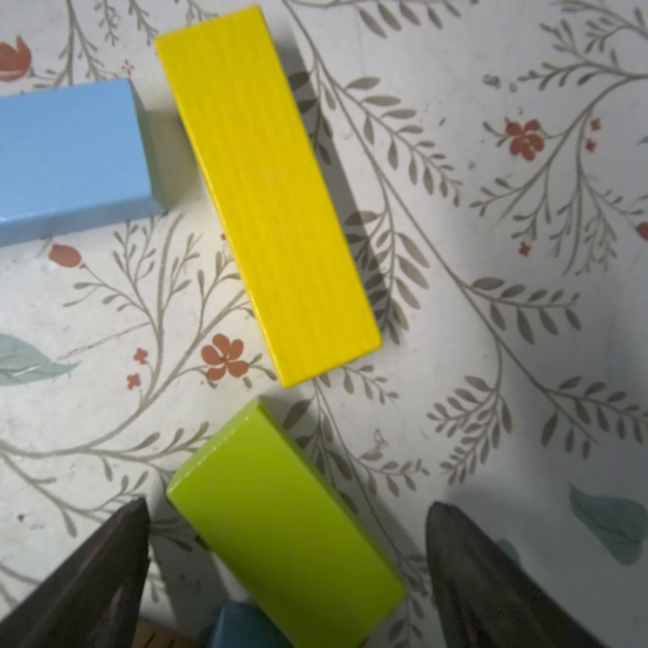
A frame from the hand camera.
what correction lines the end effector up with the yellow block at pixel <238, 109>? horizontal and vertical
Answer in inches.
=> In its own frame, the gripper should go toward the yellow block at pixel <238, 109> by 0.6 in left and 3.6 in up.
Give me the fingertip distance to the green block at pixel <284, 534>. Answer in inches.
=> The green block at pixel <284, 534> is located 0.2 in from the end effector's fingertips.
How far forward of the tool tip is the yellow block at pixel <238, 109>, along the tool axis (inches)?
=> In the pointing direction, the distance still to close between the jaws and the yellow block at pixel <238, 109> is 1.7 in.
